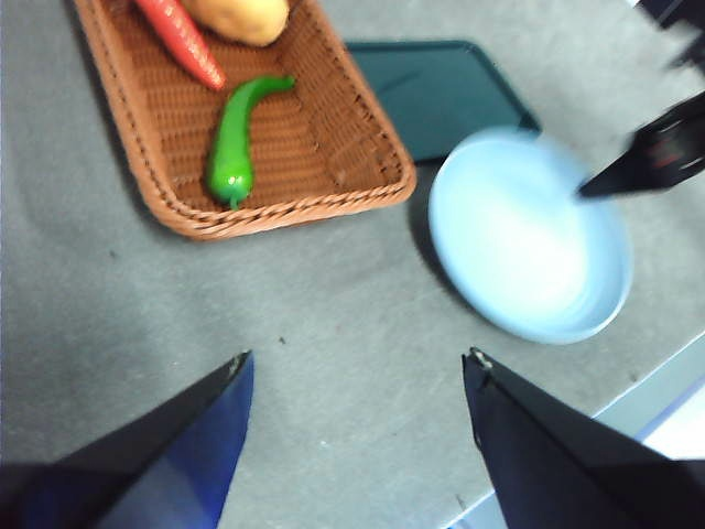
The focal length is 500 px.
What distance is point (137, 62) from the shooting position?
1.272 feet

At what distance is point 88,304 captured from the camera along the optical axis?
30.4 centimetres

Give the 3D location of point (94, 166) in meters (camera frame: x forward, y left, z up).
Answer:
(0.349, 0.185, 0.068)

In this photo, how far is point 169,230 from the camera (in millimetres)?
348

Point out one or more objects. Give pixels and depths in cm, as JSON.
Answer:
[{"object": "glossy dark-green pepper", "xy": [234, 153], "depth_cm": 34.5}, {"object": "yellow potato", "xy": [237, 17], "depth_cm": 41.3}, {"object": "dark green tray", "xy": [440, 93], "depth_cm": 54.3}, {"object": "orange-red carrot", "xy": [181, 42], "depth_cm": 38.4}, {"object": "brown wicker basket", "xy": [364, 200], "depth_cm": 34.5}]

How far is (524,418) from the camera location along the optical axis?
9.5 centimetres

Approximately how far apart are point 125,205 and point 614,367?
0.423 metres

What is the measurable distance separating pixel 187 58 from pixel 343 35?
7.99 inches

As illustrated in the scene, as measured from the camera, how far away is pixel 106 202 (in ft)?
1.115

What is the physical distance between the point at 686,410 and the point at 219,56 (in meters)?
0.528

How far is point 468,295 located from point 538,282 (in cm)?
9.5

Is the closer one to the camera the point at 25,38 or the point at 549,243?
the point at 25,38

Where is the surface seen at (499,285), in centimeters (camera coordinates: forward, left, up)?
(44.3, -12.3, -1.8)

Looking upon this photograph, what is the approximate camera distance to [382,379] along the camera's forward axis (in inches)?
14.02

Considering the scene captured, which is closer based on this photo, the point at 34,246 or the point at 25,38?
the point at 34,246

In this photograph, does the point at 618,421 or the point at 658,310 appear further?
the point at 658,310

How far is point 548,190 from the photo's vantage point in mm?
514

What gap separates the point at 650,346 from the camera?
48.2 centimetres
